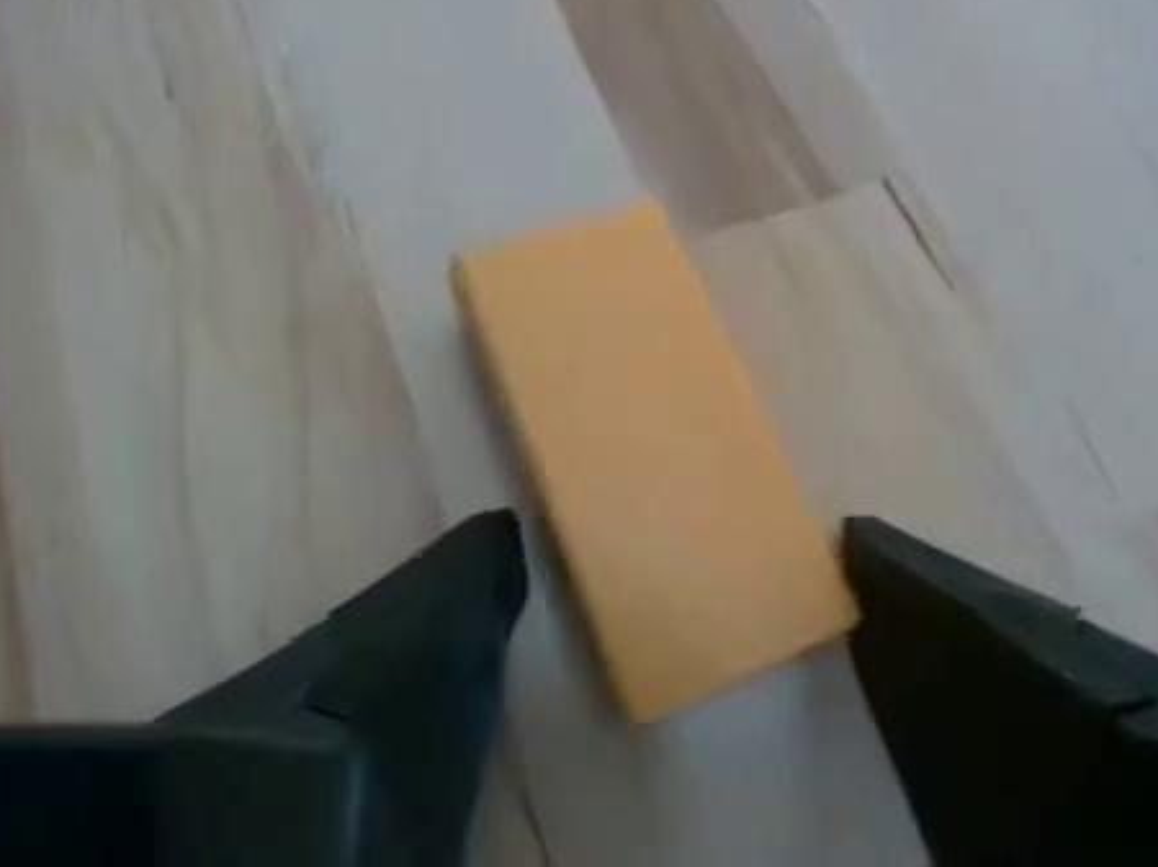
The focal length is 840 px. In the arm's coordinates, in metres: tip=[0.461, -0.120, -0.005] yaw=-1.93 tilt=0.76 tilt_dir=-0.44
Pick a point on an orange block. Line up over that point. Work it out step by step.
Orange block: pixel (647, 456)
Spot straight below the gripper: (679, 553)
Offset right in the picture ≈ -0.007 m
Offset up in the picture ≈ 0.007 m
Picture right, in the arm's axes = (cos(yaw), sin(yaw)) = (cos(-1.93), sin(-1.93)) = (-0.352, -0.936)
Picture up, in the arm's axes = (-sin(yaw), cos(yaw)) = (0.936, -0.352)
Move = offset right * picture right + offset up * picture up = -0.007 * (-0.352, -0.936) + 0.007 * (0.936, -0.352) = (0.009, 0.004) m
Target = tip + move = (0.461, -0.120) + (0.009, 0.004) = (0.470, -0.116) m
Distance to move = sqrt(0.009^2 + 0.004^2) = 0.010 m
Lined up already (within 0.02 m)? 0.010 < 0.02, so yes
